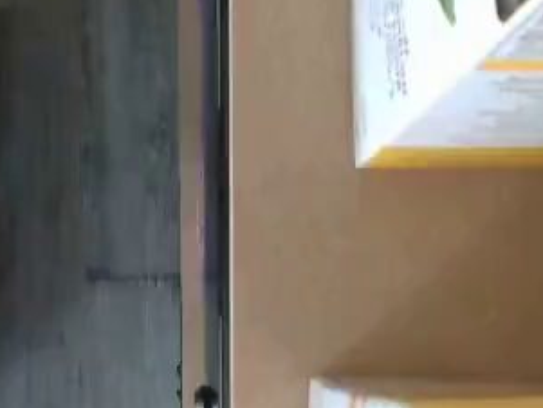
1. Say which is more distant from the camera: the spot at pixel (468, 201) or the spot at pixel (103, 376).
spot at pixel (103, 376)
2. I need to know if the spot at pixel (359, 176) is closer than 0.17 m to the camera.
no
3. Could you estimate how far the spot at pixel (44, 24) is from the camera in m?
0.988
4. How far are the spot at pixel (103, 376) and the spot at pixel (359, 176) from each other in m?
0.734
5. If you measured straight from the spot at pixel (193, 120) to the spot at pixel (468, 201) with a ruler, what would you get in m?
0.671
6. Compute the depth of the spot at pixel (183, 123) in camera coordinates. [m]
0.925
